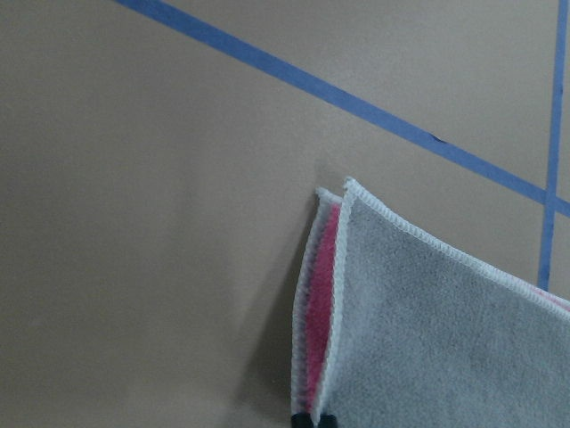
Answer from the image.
Question: Tell me the distance between the camera and the point at column 386, row 128. I need it in centimeters.
Answer: about 22.4 centimeters

Question: how far away is the point at column 156, row 316 from the camera in this shot
I need it in centimeters.
Answer: about 16.8 centimeters

Question: What's the distance to the point at column 482, row 78 from the camera position, in centimeters?
Answer: about 25.8 centimeters

Question: Looking at this photo, what's the depth of the point at column 277, row 167, in centimeters?
Answer: about 19.6 centimeters

